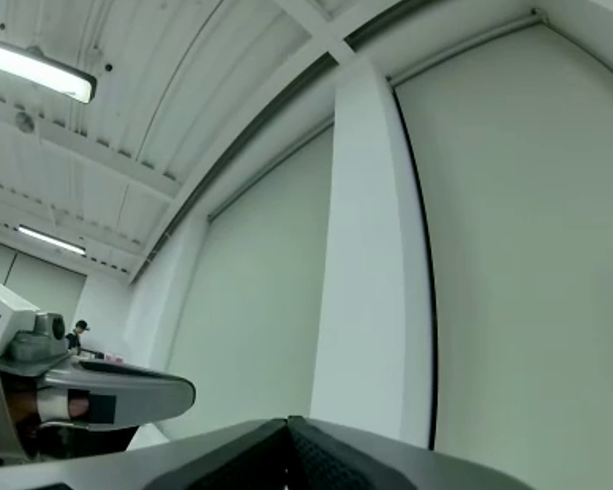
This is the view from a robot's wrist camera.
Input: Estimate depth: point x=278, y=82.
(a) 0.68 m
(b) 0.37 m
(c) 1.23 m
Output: (c) 1.23 m
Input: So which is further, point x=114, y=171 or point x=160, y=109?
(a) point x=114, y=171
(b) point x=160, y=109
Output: (a) point x=114, y=171
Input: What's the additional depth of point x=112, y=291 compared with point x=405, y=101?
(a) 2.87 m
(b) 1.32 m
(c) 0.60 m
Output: (a) 2.87 m
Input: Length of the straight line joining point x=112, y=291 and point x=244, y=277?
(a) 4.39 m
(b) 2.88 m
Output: (a) 4.39 m
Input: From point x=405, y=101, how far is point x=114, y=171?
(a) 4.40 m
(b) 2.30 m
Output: (b) 2.30 m
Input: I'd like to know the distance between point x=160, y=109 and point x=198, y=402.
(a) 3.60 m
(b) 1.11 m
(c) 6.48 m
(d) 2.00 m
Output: (d) 2.00 m
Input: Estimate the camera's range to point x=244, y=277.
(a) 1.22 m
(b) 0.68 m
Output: (a) 1.22 m
